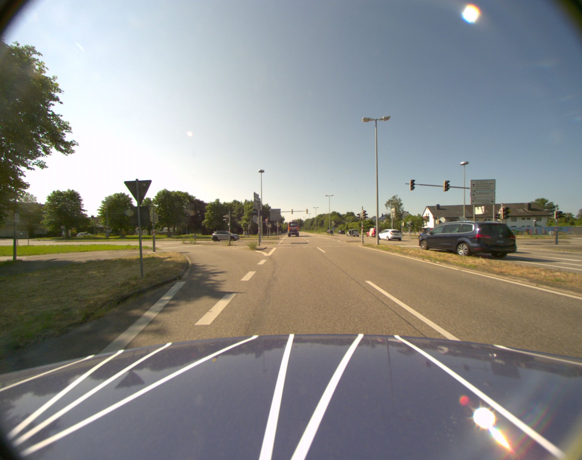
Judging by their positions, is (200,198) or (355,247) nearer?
(355,247)

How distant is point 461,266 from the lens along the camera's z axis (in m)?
7.62

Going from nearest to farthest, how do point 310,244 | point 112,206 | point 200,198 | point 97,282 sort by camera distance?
point 97,282
point 310,244
point 112,206
point 200,198

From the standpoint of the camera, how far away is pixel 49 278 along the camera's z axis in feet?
24.5

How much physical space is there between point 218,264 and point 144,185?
17.5 ft

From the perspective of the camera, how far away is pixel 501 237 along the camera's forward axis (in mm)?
8918

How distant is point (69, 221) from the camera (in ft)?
151

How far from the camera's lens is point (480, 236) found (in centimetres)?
910

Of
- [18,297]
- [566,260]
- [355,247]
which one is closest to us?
[18,297]

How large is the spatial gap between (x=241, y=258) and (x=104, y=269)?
244 inches

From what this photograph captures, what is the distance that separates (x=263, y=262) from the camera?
35.4 ft

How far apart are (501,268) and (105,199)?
6435cm

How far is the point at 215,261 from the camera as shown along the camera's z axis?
1124cm

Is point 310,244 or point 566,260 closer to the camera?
point 566,260

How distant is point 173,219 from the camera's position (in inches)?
1943

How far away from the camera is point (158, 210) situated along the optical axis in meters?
49.8

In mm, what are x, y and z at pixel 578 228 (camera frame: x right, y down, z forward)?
(66011, -923, 47132)

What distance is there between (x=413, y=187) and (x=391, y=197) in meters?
48.6

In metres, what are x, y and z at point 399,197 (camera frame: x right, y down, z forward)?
(35.14, -11.39, 66.69)

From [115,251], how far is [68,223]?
44.3m

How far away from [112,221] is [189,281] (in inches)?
2165

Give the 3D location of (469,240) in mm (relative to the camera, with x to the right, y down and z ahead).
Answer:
(8192, 387, 9442)

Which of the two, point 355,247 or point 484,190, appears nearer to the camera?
point 355,247
